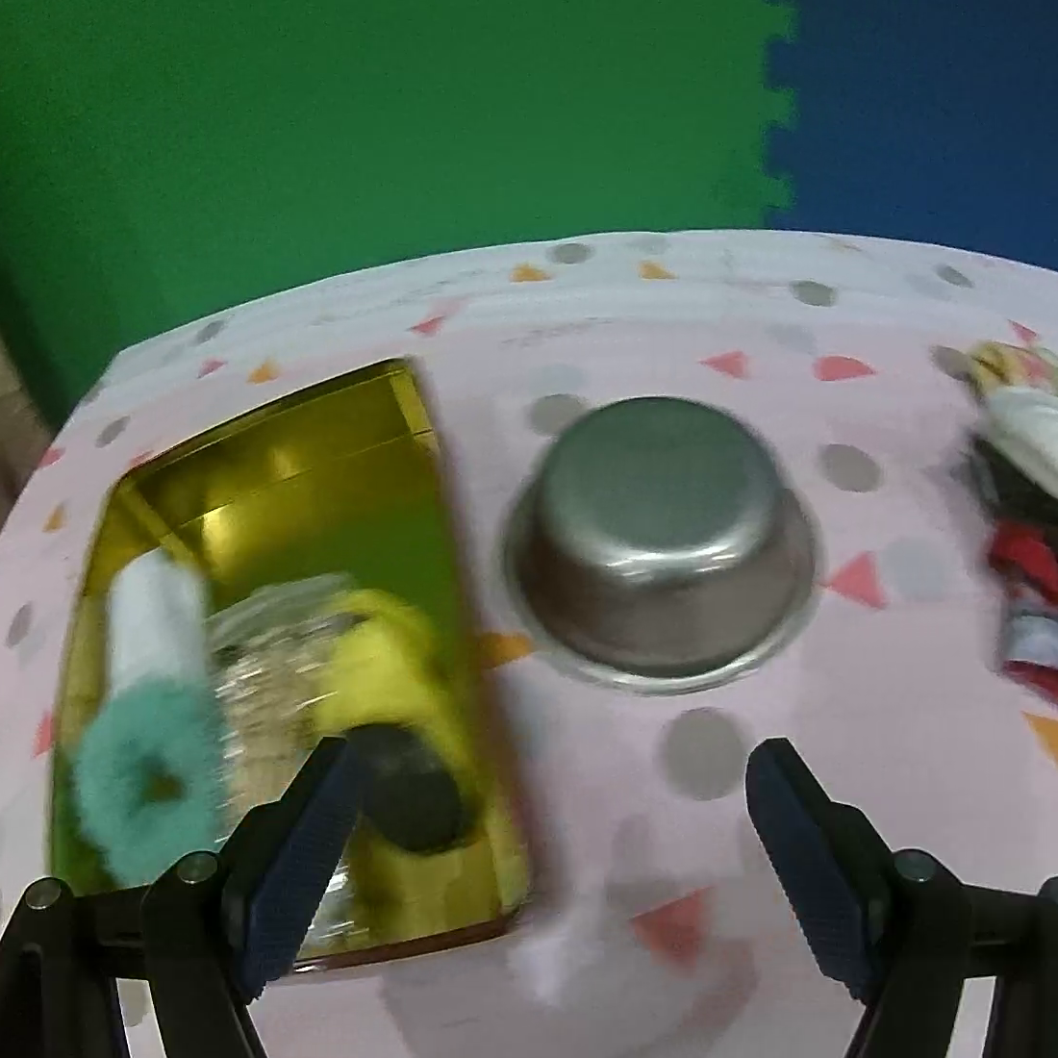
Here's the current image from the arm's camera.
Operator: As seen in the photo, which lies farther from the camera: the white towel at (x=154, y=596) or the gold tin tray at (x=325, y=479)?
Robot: gold tin tray
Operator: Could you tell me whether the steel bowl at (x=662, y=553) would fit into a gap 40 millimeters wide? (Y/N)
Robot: N
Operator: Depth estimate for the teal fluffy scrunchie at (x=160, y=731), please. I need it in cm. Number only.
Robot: 16.6
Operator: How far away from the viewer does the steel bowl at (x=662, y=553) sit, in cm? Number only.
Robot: 18.3
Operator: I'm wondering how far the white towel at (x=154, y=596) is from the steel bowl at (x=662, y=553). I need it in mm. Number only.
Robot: 205
